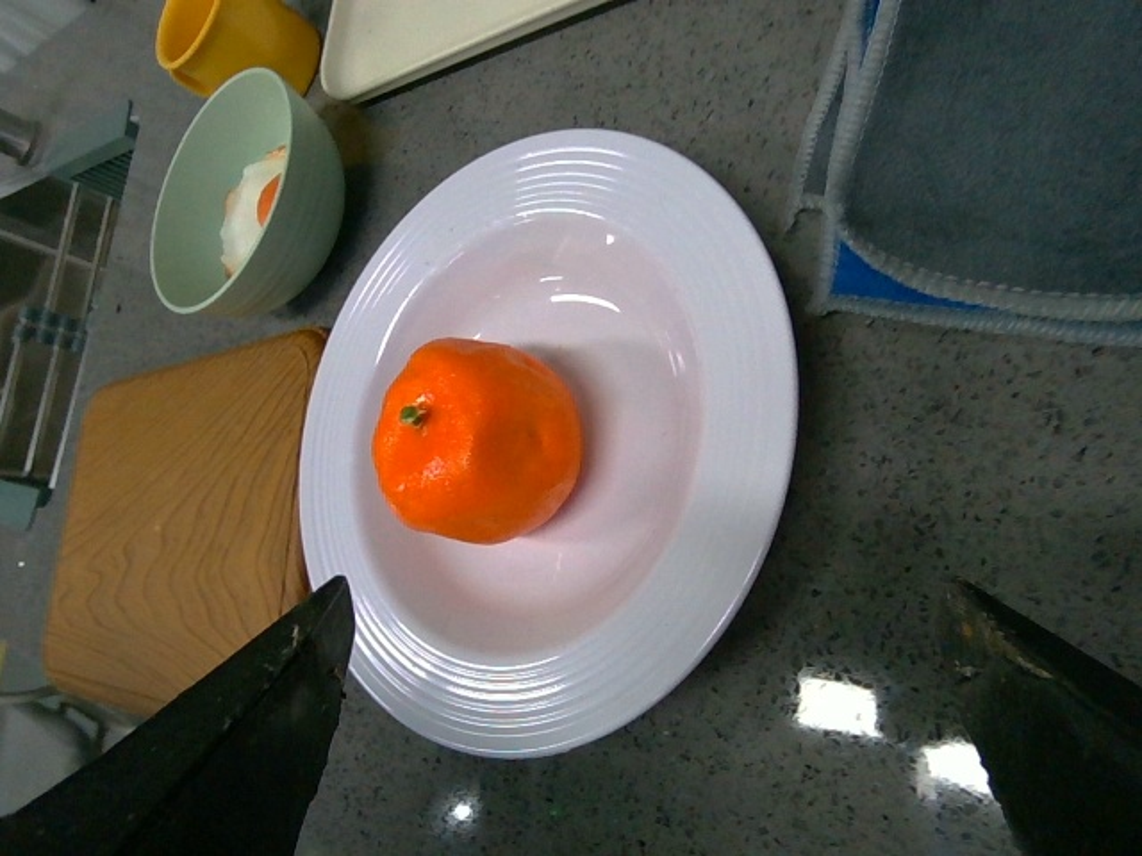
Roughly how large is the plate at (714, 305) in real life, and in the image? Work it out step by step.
Physical span ≈ 21.1 cm
Edge pixels: (464, 752), (633, 136)
Apparent span = √((633 - 464)² + (752 - 136)²) = 639 px
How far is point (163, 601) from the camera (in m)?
0.397
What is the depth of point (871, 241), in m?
0.200
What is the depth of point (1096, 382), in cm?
17.7
